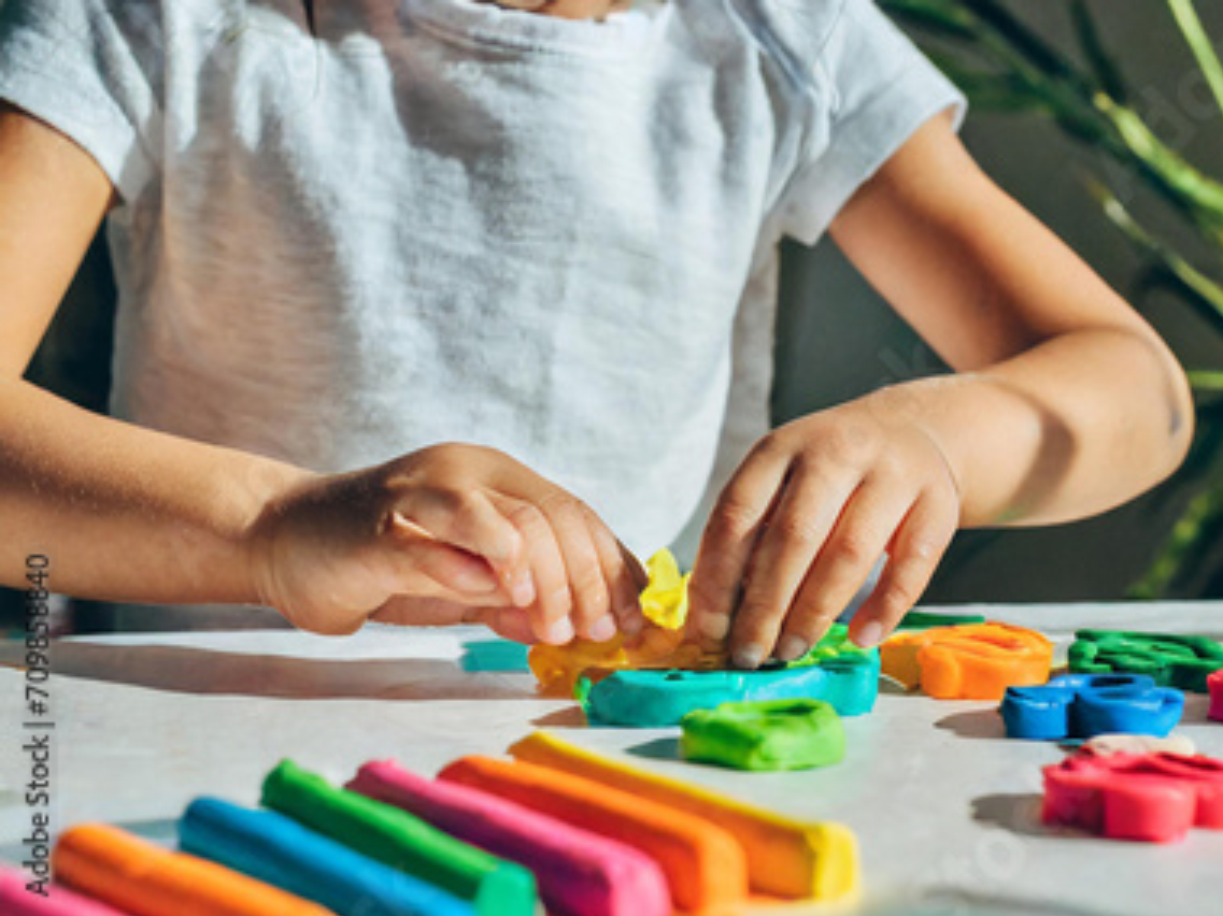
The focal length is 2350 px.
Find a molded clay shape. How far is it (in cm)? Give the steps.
Location: (753, 827)
Edges: (527, 736), (856, 878)
Apparent size = √((856 − 527)² + (878 − 736)²) = 358 px
True size ≈ 7.9 cm
Depth = focal length × true size ÷ apparent size = 2350 × 7.9 ÷ 358 = 51.9 cm
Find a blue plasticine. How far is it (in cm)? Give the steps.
Location: (730, 685)
Edges: (582, 701), (879, 678)
Apparent size = √((879 − 582)² + (701 − 678)²) = 298 px
True size ≈ 8.1 cm
Depth = focal length × true size ÷ apparent size = 2350 × 8.1 ÷ 298 = 63.9 cm
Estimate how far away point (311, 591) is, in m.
0.694
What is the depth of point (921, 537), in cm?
72.8
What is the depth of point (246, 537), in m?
0.726
